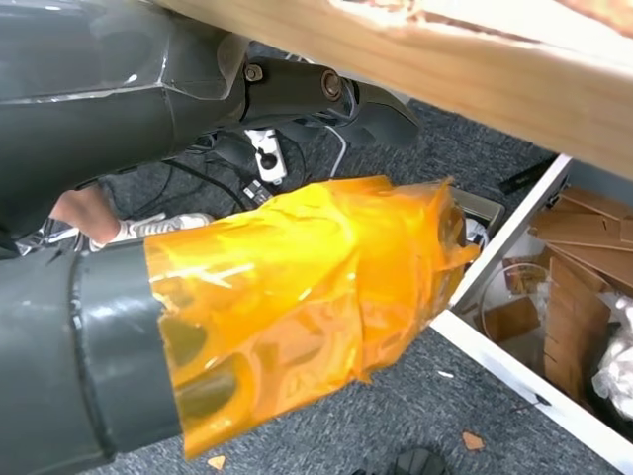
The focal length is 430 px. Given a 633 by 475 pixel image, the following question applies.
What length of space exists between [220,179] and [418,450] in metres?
0.696

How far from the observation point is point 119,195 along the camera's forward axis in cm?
109.0

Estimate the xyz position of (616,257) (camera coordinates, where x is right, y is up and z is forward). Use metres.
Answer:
(0.423, -0.029, 0.610)

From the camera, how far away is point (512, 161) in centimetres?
78.8

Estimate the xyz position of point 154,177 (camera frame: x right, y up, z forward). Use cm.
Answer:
(-41.2, 15.2, 107.5)

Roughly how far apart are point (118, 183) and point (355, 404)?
816 mm

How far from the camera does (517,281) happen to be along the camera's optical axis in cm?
70.1

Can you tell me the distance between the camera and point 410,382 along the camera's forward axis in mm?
721

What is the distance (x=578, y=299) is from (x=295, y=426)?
0.501m

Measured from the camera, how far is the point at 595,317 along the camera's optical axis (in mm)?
623

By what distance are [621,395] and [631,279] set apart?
159 mm

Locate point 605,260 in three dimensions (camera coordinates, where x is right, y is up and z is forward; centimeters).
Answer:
(40.8, -3.3, 61.1)

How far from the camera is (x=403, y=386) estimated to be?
72.3 cm

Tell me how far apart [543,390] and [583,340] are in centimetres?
11.6

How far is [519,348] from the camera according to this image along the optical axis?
66.8 centimetres

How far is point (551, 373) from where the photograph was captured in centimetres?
57.1

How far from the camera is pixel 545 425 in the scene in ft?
2.108

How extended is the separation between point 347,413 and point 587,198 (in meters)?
0.529
